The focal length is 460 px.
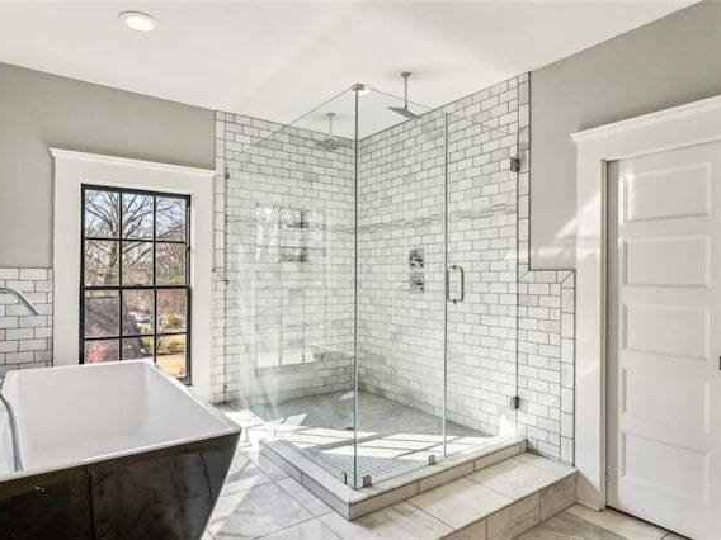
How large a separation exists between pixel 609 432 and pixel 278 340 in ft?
7.68

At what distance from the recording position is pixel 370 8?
255 cm

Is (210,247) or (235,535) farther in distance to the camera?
(210,247)

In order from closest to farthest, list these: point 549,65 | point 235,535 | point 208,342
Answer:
1. point 235,535
2. point 549,65
3. point 208,342

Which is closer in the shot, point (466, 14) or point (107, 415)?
point (466, 14)

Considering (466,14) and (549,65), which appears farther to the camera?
(549,65)

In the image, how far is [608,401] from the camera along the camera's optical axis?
2872 millimetres

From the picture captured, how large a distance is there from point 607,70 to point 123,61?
3191mm

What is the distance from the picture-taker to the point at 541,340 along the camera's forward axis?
3.22 metres

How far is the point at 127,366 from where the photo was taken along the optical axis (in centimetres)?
343

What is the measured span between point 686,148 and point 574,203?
65 cm

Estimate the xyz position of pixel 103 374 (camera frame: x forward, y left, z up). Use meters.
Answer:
(3.33, 1.87, -0.76)

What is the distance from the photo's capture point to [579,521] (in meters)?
2.72

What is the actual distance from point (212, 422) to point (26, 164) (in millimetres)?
2544

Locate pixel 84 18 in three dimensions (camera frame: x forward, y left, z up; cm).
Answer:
(269, 162, 148)

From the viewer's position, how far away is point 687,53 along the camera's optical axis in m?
2.52

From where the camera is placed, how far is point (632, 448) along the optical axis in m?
2.76

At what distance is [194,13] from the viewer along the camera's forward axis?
263 cm

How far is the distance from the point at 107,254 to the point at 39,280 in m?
0.50

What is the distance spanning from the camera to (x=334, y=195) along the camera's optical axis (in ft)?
10.4

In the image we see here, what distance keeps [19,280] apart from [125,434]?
4.37 feet

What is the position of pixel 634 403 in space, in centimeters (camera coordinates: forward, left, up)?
(275, -160, -79)

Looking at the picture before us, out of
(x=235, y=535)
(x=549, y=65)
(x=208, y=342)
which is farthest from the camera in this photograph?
(x=208, y=342)
